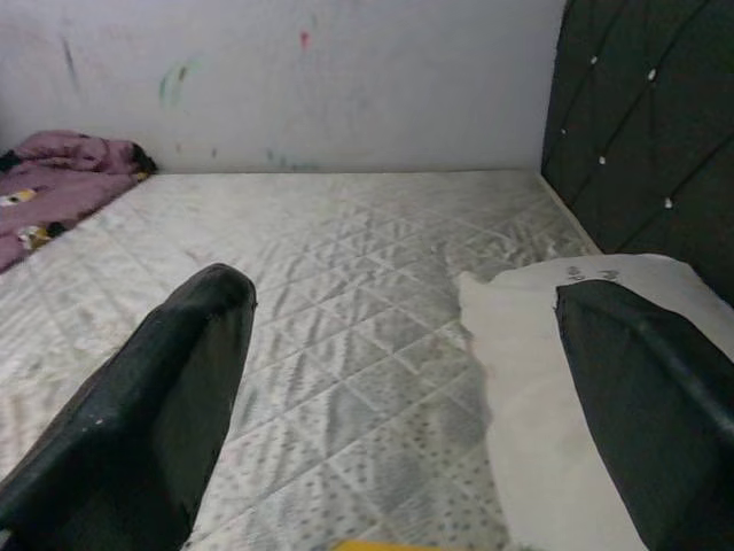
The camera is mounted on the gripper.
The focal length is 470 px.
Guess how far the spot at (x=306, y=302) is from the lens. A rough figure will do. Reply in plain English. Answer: About 872 millimetres.
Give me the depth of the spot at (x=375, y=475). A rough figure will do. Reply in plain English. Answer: Roughly 555 millimetres.
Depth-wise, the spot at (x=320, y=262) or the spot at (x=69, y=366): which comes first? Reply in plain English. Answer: The spot at (x=69, y=366) is nearer.
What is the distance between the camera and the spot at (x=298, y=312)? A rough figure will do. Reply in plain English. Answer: The spot at (x=298, y=312) sits about 844 millimetres away.
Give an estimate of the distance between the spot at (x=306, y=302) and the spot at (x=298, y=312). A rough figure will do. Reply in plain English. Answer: 35 millimetres
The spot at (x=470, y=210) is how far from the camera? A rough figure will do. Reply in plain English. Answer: The spot at (x=470, y=210) sits about 1212 millimetres away.
